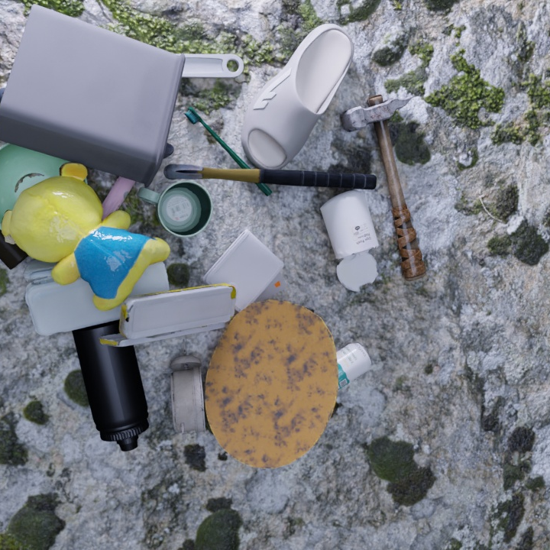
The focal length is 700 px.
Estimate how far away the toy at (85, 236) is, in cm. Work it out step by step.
Edges: (23, 191), (132, 291)
Real size ~ 20.6 cm
Size in pixels = sqrt((132 - 23)**2 + (291 - 191)**2) = 148 px
Distance from the camera = focal length * real size / size in pixels = 700 * 20.6 / 148 = 97.4 cm
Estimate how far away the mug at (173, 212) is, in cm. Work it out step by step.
Edges: (139, 197), (210, 197)
Real size ~ 11.0 cm
Size in pixels = 210 - 139 = 71 px
Distance from the camera = focal length * real size / size in pixels = 700 * 11.0 / 71 = 108.5 cm
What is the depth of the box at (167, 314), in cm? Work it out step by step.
Edges: (100, 337), (234, 312)
Real size ~ 20.4 cm
Size in pixels = sqrt((234 - 100)**2 + (337 - 312)**2) = 136 px
Distance from the camera = focal length * real size / size in pixels = 700 * 20.4 / 136 = 105.0 cm
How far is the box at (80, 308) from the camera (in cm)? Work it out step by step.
Edges: (27, 286), (169, 289)
Real size ~ 21.8 cm
Size in pixels = sqrt((169 - 27)**2 + (289 - 286)**2) = 142 px
Distance from the camera = focal length * real size / size in pixels = 700 * 21.8 / 142 = 107.5 cm
